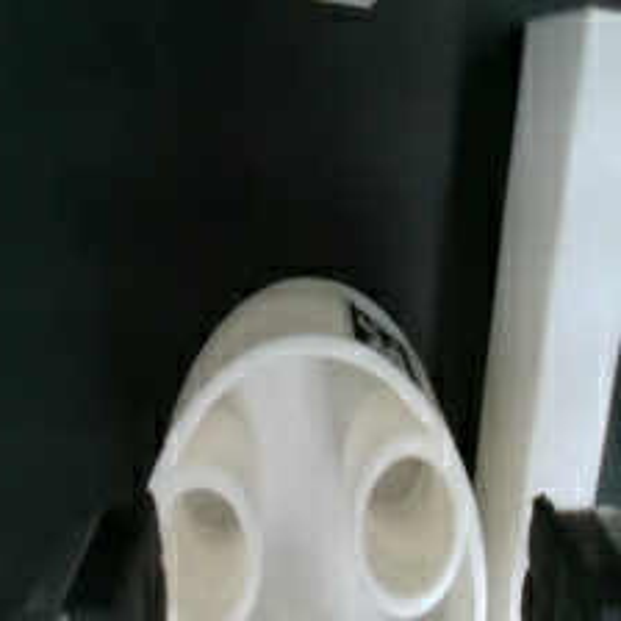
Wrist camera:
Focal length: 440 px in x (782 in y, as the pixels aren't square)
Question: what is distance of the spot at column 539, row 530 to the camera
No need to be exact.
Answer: 0.08 metres

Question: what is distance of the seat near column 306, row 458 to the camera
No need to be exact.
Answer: 0.14 metres

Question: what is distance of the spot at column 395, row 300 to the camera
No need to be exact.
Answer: 0.14 metres

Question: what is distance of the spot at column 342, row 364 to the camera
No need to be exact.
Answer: 0.13 metres

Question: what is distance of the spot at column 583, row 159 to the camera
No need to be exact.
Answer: 0.11 metres

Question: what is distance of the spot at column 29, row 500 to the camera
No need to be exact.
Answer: 0.15 metres

